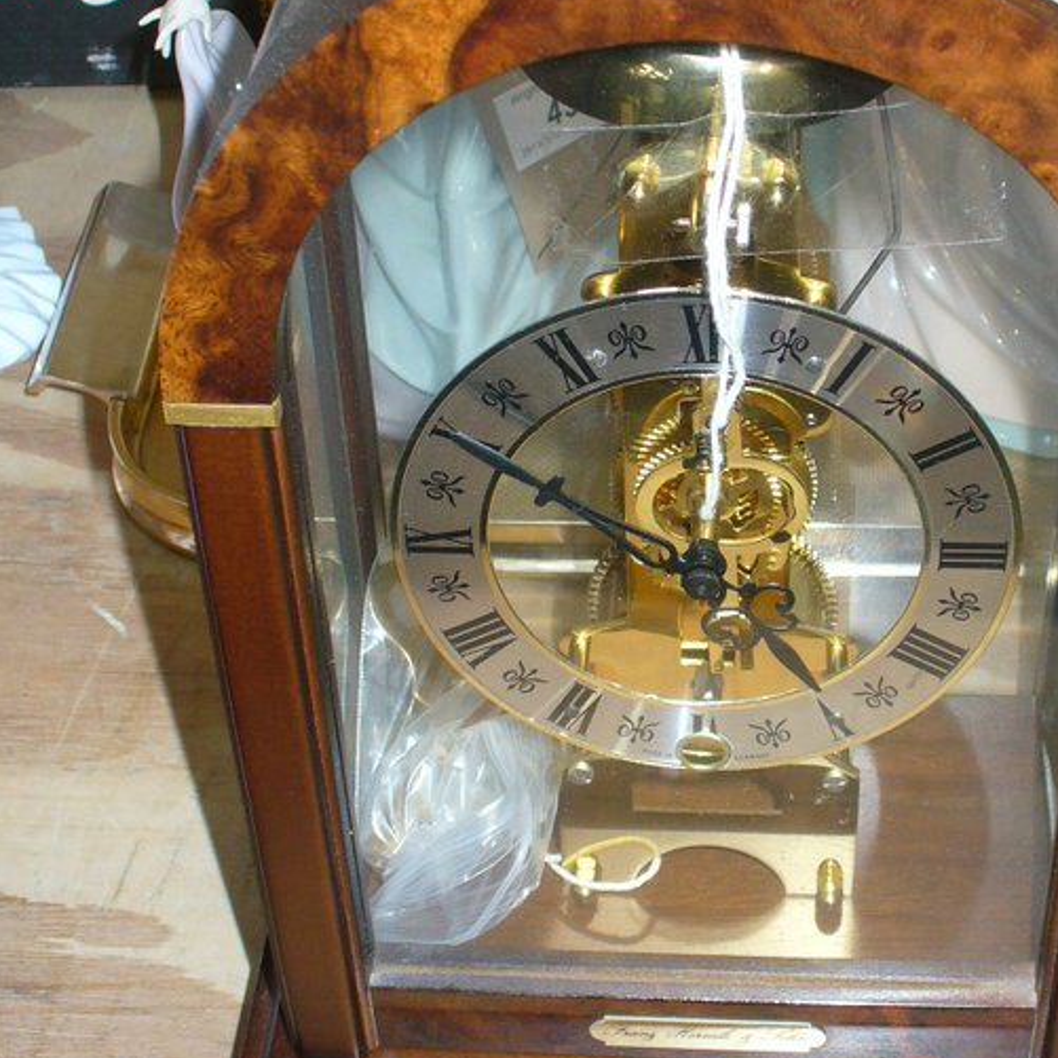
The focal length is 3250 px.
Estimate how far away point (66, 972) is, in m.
0.73
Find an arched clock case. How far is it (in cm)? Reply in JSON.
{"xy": [700, 501], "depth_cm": 62.0}
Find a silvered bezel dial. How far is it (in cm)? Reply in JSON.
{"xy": [678, 360], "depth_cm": 59.1}
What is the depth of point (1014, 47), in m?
0.51
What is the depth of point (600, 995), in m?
0.66
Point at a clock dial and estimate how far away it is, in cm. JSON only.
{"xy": [704, 529], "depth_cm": 62.4}
